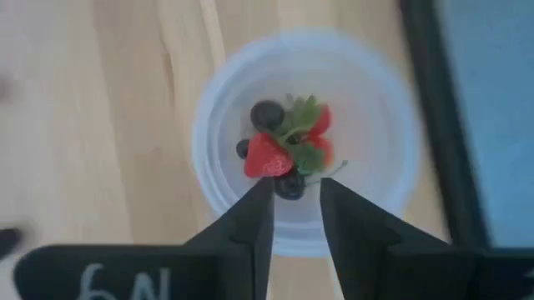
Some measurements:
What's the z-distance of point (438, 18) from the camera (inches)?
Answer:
Somewhere near 8.2 inches.
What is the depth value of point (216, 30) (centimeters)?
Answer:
About 20.9 centimeters from the camera.
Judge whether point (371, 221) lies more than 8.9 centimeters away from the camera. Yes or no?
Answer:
no
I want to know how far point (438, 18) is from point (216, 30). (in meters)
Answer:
approx 0.173 meters
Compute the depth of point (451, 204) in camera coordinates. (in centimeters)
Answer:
The camera is 21.1 centimeters from point (451, 204).
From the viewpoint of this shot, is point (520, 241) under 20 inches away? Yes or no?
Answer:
yes
